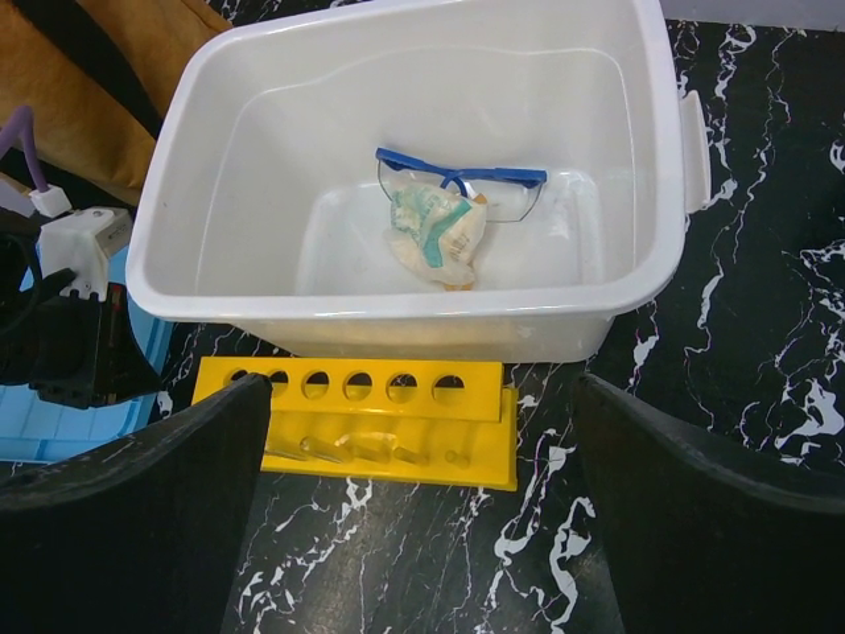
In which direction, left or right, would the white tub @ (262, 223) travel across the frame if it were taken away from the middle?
left
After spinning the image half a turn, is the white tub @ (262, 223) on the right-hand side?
yes
